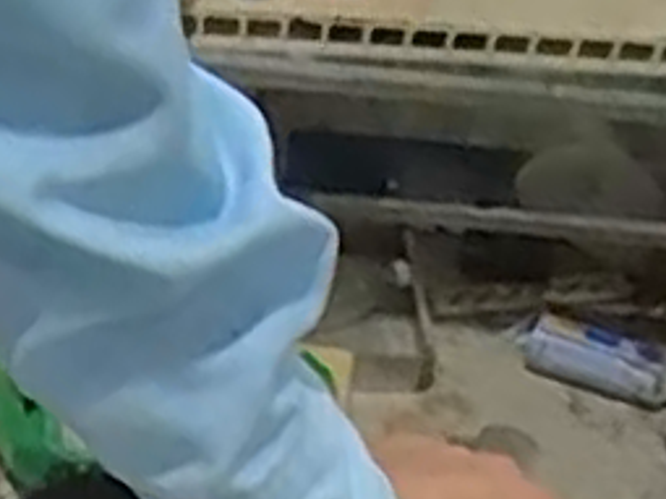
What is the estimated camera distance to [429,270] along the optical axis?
6.111 feet

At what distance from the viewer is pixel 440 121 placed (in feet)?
6.273

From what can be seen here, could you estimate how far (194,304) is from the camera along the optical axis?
413mm

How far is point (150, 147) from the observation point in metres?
0.382

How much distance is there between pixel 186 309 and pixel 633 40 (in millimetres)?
1051

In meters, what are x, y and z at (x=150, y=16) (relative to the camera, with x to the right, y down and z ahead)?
(-0.047, -0.059, 0.375)

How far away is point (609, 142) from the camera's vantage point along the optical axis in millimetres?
1815

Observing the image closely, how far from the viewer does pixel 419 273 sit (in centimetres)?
185.5

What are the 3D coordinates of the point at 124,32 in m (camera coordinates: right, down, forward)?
(-0.052, -0.054, 0.364)

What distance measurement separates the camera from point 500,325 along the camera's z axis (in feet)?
5.879

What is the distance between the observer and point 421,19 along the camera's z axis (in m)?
1.366

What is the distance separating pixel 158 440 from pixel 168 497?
2.9 cm

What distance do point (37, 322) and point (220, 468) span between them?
0.071 meters

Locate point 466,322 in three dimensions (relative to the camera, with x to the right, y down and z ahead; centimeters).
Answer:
(16.1, 9.0, 180.9)

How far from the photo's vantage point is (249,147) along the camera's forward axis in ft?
1.400

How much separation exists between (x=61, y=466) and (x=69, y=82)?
3.612 ft
